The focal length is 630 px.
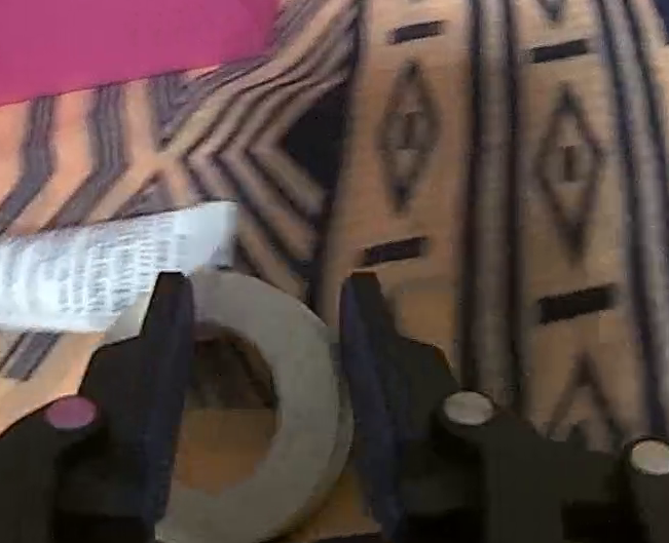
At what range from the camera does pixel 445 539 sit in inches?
2.95

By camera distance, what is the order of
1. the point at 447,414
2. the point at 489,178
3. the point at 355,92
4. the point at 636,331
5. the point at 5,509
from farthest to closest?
the point at 355,92, the point at 489,178, the point at 636,331, the point at 447,414, the point at 5,509

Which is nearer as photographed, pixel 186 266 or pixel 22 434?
pixel 22 434

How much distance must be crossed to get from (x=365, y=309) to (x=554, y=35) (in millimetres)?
95

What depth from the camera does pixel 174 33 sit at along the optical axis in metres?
0.178

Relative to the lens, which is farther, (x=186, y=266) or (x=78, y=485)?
(x=186, y=266)

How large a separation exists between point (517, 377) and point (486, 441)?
4.5cm

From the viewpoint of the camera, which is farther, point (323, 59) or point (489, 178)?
point (323, 59)

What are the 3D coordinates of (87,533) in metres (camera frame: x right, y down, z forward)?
(-0.028, 0.034, 0.069)

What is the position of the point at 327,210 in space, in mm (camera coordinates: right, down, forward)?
(-2, -15, 152)

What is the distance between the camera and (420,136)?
0.152 metres

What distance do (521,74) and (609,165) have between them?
0.115 ft

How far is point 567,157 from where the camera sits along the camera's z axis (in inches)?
5.39

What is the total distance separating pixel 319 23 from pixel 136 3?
0.184 feet

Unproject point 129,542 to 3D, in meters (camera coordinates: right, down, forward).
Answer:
(-0.023, 0.035, 0.070)

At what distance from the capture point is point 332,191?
153mm

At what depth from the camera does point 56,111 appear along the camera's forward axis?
0.675ft

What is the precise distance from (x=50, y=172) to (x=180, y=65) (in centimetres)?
5.6

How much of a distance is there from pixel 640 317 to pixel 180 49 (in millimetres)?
152

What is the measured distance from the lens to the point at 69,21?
0.568ft

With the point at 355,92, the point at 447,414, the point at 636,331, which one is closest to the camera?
the point at 447,414

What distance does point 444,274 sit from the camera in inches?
5.33

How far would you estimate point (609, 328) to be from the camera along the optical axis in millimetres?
117
